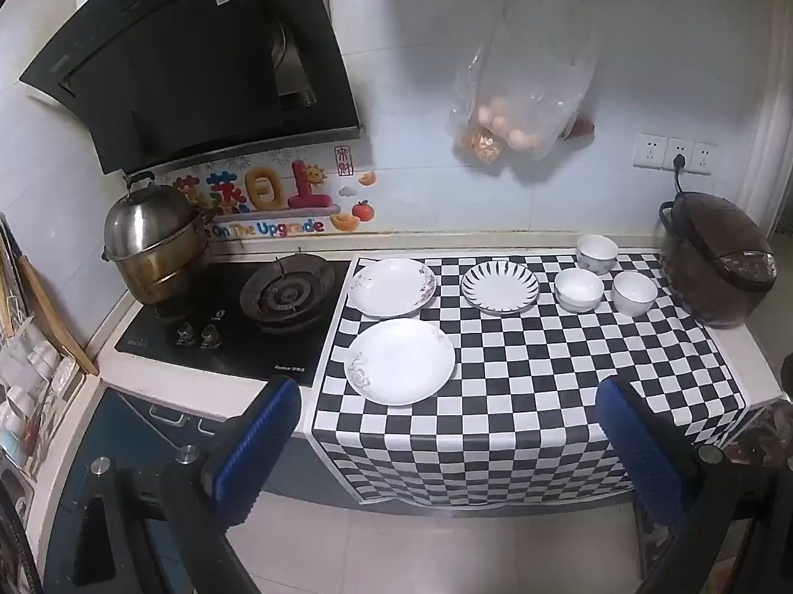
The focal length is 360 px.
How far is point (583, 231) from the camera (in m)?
0.952
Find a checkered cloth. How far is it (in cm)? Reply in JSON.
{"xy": [532, 390], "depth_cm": 62.4}
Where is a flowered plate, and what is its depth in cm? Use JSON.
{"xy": [392, 287], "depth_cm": 87.0}
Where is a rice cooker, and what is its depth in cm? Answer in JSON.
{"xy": [717, 267], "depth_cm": 59.1}
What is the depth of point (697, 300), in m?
0.684
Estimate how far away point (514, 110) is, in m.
0.701
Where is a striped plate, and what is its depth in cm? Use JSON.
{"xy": [500, 287], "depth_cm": 84.6}
